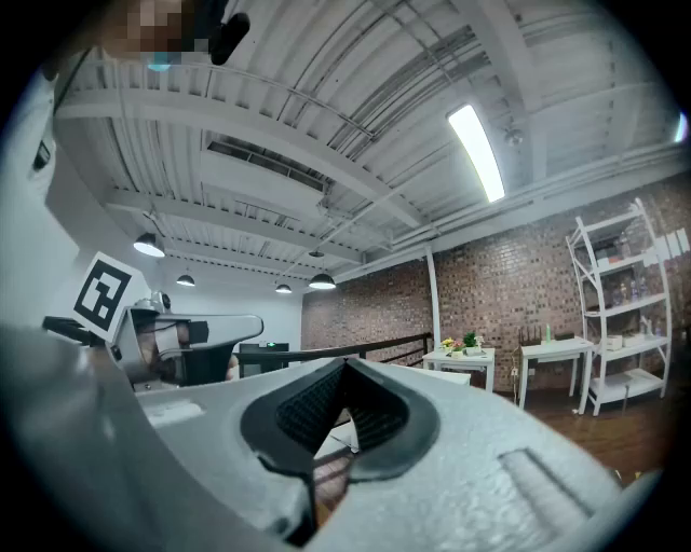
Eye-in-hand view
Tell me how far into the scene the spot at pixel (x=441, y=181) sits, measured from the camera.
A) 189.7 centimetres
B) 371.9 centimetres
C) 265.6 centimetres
A

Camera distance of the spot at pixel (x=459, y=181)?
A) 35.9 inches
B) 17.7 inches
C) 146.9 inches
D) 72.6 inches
D

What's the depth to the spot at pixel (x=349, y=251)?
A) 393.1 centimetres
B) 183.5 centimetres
A

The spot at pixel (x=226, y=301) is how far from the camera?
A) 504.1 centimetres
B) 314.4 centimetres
A

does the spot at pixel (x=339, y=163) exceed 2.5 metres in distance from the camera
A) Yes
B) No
B

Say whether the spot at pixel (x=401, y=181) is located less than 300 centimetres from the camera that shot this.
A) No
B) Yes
B

